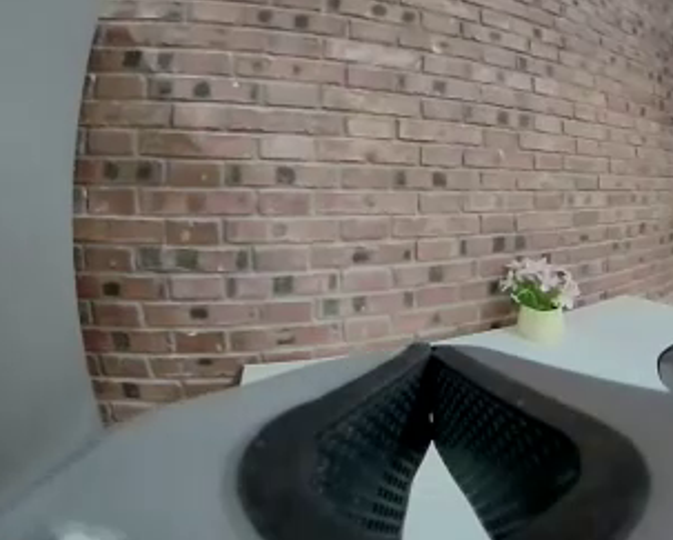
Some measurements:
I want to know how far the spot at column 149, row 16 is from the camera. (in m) 0.569
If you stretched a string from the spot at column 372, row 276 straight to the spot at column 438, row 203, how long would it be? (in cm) 23.7
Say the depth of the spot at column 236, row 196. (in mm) 690
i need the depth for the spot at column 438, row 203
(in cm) 76.4
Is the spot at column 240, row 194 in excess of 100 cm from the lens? No.
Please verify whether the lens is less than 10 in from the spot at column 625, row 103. No.
